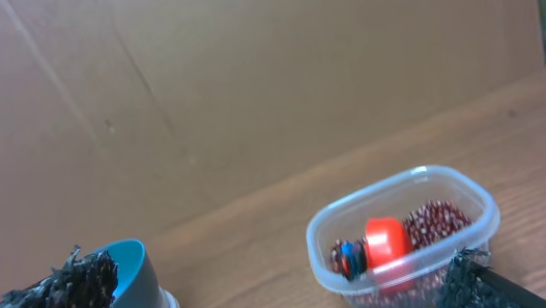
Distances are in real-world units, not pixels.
I want to know how far the point at <216, 251> is from the point at <82, 169>. Round it. Say it as you would aloud.
Thirty-one centimetres.

is the point at <238, 52> closer than 120 centimetres to the camera
Answer yes or no.
Yes.

What is the depth value of the point at <451, 225>? Round it. Say it as you would aloud.
Thirty-one centimetres.

